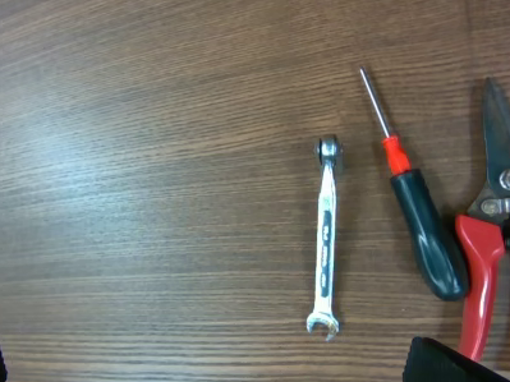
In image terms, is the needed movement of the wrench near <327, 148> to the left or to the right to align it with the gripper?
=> left
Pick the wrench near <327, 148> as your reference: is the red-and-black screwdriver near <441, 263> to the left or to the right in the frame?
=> right
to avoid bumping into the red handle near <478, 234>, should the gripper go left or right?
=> left
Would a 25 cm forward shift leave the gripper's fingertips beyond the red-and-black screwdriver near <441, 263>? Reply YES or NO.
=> YES
